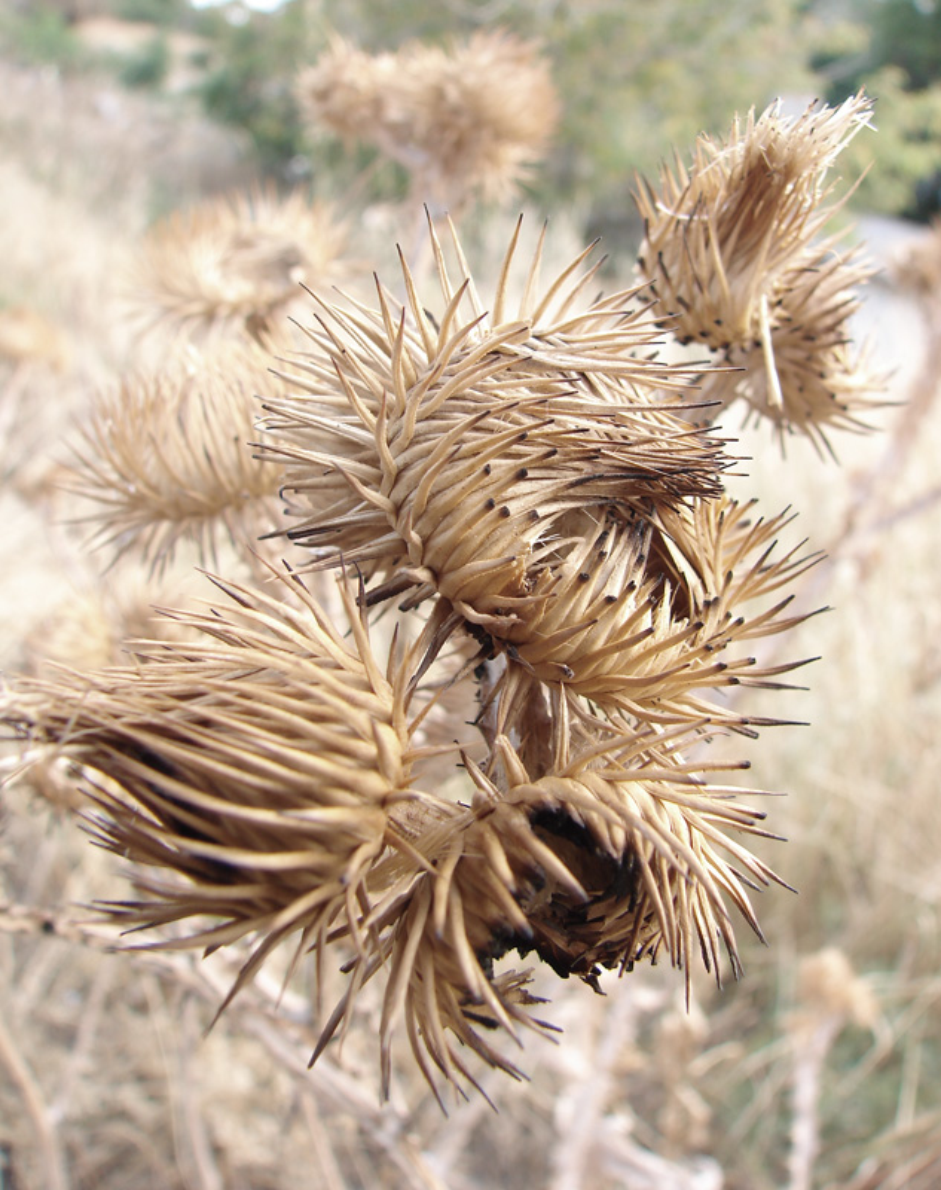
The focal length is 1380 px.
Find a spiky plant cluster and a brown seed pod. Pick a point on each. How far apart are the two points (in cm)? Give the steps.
Spiky plant cluster: at (763, 267), depth: about 16.8 cm
Brown seed pod: at (480, 433), depth: about 14.3 cm
Gap in the image plane: about 4.2 cm
Depth gap = 16.8 - 14.3 = 2.5 cm
Distance = sqrt(gap in the image plane^2 + depth gap^2) = sqrt(4.2^2 + 2.5^2) = 4.9 cm
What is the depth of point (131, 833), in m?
0.130
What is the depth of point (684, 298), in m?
0.173
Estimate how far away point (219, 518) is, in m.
0.201
